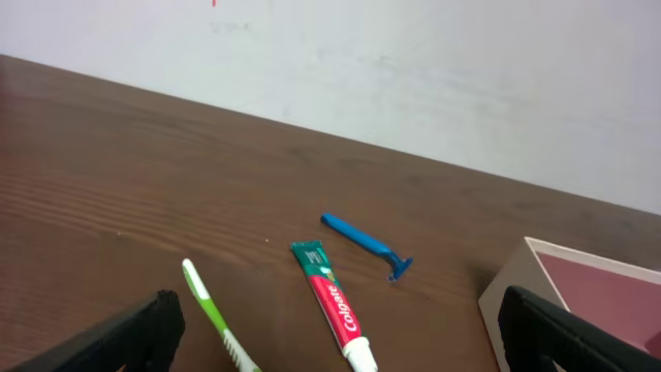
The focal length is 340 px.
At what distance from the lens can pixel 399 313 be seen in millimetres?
311

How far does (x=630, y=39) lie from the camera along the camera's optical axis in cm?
51.0

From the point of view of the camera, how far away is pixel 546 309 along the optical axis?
0.077m

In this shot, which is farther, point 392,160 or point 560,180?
point 560,180

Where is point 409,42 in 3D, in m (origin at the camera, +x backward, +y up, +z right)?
(-0.528, 0.227, 0.120)

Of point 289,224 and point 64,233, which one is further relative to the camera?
point 289,224

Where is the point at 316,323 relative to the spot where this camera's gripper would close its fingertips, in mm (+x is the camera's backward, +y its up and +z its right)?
(-185, -81, -13)

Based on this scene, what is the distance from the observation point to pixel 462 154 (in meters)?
0.627

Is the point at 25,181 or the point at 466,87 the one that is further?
the point at 466,87

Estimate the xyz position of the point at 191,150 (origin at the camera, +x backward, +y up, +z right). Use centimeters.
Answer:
(-45.8, 5.0, -19.4)

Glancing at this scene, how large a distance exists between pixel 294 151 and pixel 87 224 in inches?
11.49

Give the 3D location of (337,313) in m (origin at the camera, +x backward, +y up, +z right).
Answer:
(-0.276, -0.104, 0.003)

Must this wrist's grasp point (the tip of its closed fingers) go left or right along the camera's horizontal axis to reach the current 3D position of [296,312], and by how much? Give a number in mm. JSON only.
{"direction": "left", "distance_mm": 30}

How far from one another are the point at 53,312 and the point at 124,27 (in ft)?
1.565

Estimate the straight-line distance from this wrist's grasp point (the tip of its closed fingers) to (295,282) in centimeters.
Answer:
22.7

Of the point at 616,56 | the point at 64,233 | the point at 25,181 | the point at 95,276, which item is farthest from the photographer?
the point at 616,56

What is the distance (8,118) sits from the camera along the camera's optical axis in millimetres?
416

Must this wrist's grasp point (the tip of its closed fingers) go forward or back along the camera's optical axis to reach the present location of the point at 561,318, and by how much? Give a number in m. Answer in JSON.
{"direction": "back", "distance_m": 0.023}

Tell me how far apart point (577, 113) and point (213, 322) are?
0.649 m

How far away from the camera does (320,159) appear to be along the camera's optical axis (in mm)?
526

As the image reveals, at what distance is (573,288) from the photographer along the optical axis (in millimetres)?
328

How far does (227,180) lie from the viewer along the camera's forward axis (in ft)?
1.380

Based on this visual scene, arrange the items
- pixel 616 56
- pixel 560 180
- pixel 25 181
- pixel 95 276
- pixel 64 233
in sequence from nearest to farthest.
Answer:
pixel 95 276 < pixel 64 233 < pixel 25 181 < pixel 616 56 < pixel 560 180

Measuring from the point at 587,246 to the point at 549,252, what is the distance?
10.79 inches

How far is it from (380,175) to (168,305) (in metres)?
0.461

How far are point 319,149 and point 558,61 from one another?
408 mm

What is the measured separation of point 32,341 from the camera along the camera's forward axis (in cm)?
21.7
